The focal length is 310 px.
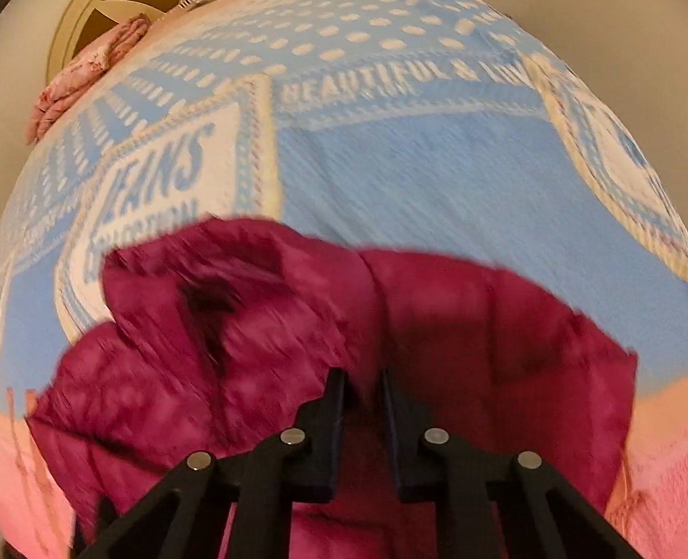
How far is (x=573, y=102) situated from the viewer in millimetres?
207

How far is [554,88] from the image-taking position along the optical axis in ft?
0.71

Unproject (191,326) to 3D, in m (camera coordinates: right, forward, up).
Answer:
(-0.084, 0.153, -0.024)

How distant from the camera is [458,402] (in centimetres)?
11.9

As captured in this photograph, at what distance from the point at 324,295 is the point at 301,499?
7.5cm

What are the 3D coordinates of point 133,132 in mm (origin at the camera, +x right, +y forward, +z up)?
(-310, 338, 219)

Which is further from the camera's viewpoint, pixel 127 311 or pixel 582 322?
pixel 127 311

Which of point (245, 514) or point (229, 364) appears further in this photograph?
point (229, 364)

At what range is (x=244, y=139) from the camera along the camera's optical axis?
0.857ft

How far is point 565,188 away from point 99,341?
1.257ft

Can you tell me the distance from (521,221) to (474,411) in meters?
0.14

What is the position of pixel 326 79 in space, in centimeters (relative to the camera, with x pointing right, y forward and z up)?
(-2.1, 27.8, 21.2)

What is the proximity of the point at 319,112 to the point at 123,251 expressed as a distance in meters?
0.20

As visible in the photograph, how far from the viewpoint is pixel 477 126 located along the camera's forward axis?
0.22m

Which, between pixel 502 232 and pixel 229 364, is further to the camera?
pixel 502 232

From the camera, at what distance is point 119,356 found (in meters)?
0.18

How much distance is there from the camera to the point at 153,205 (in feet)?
0.85

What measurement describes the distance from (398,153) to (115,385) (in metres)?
0.28

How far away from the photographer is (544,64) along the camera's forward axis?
0.23 meters

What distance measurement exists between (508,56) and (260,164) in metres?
0.30

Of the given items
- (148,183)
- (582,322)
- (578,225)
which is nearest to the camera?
(582,322)

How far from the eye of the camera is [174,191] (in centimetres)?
25.9

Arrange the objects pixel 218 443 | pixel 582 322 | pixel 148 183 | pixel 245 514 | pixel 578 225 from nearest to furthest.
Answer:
1. pixel 245 514
2. pixel 582 322
3. pixel 218 443
4. pixel 578 225
5. pixel 148 183
